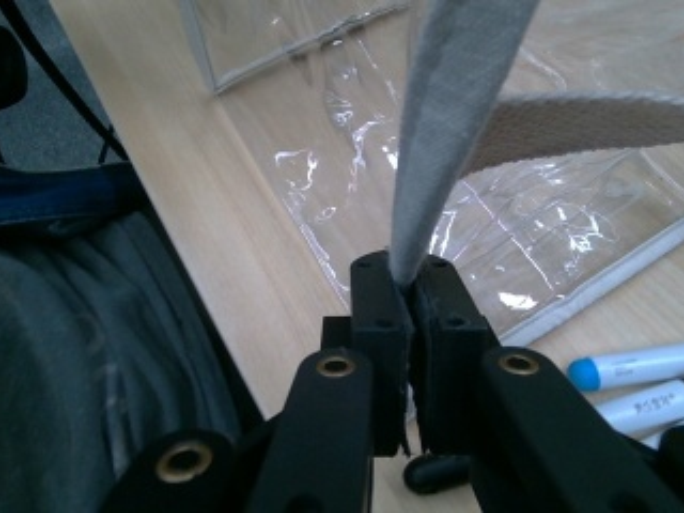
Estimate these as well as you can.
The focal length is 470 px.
<question>Give me the depth of pixel (x=199, y=338). (Unit: centimetres) Just the number.</question>
<answer>29.6</answer>
<question>How far away does pixel (x=308, y=45) sit from the point where this was shot, in centimetres? Just the number.</question>
<answer>33.0</answer>
<question>depth from camera for pixel (x=178, y=413)
(Unit: centimetres) Just the number.</question>
<answer>24.5</answer>
